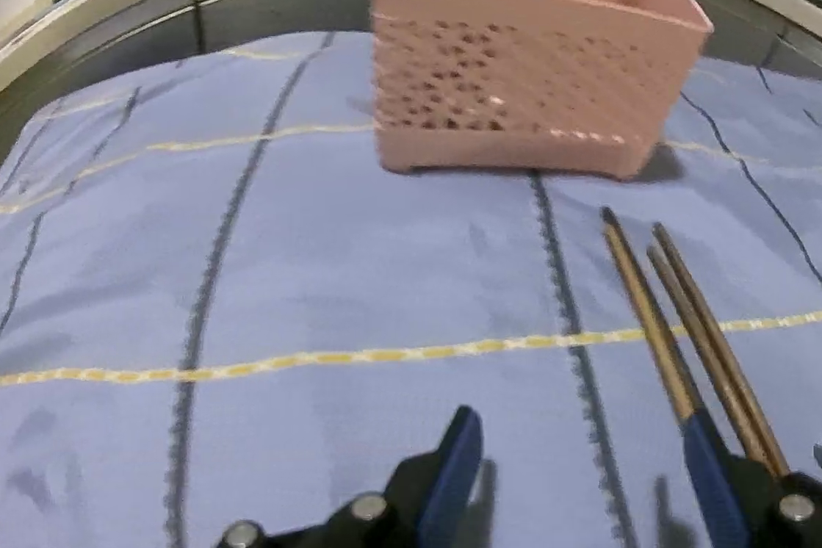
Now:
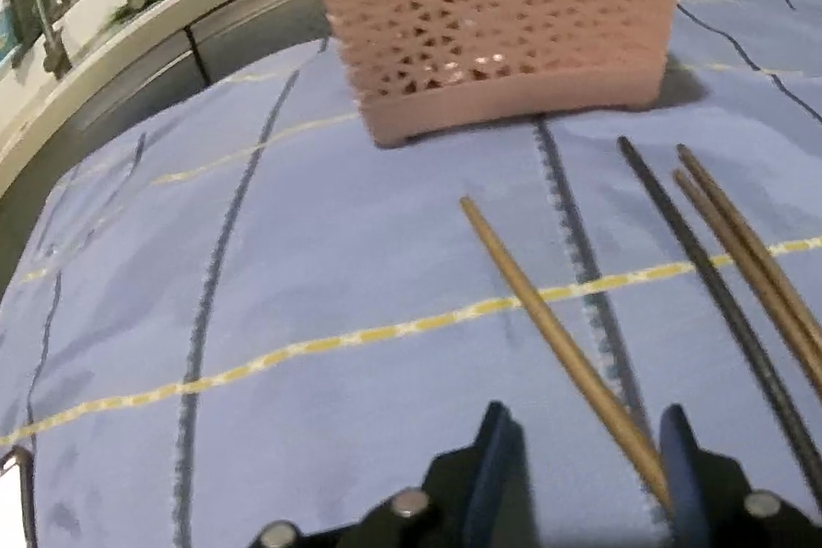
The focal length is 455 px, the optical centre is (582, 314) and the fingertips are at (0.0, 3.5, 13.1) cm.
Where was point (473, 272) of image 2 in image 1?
[472, 310]
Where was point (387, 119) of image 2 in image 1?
[402, 147]
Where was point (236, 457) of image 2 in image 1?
[239, 452]
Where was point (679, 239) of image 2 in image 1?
[647, 308]
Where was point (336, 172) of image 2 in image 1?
[343, 184]
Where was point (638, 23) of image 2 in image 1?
[643, 108]
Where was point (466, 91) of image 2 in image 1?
[479, 137]
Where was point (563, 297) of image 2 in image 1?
[549, 345]
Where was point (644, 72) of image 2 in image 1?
[636, 150]
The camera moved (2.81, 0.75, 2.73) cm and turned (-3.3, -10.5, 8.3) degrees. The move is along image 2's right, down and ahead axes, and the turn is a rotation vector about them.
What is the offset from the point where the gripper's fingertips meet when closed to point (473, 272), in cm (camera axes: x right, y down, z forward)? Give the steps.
Same point in image 1: (472, 310)
Lens distortion: small
Without the rotation = (472, 310) rotated by (3.3, 10.5, -8.3) degrees = (556, 294)
Disparity in x = 556 - 473 = 83 px
Pixels from centre = 556 - 582 = -26 px
Depth = (focal length · move right - pixels from centre · move ahead) / disparity = (455 · 2.81 - (-26) · 2.73) / 83 = (1278.55 - (-70.98)) / 83 = 1349.53 / 83 = 16.3 cm
Right of the camera = (x - centre x) · depth / focal length = (473 - 582) · 16.3 / 455 = -3.9 cm
Down from the camera = (y - centre y) · depth / focal length = (272 - 314) · 16.3 / 455 = -1.5 cm
Offset = (right, down, depth) - fingertips = (-3.9, -1.5, 16.3) - (0.0, 3.5, 13.1) = (-3.9, -5.0, 3.2) cm
Between the fingers? no
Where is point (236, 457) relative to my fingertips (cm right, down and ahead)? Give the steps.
Same point in image 1: (239, 452)
Lens distortion: too large to triangulate
Estimated depth ≈ 11.4 cm
Right of the camera ≈ -11.6 cm
Down from the camera ≈ 4.8 cm
Offset = (right, down, depth) - fingertips = (-11.6, 4.8, 11.4) - (0.0, 3.5, 13.1) = (-11.6, 1.3, -1.7) cm
Between the fingers? no
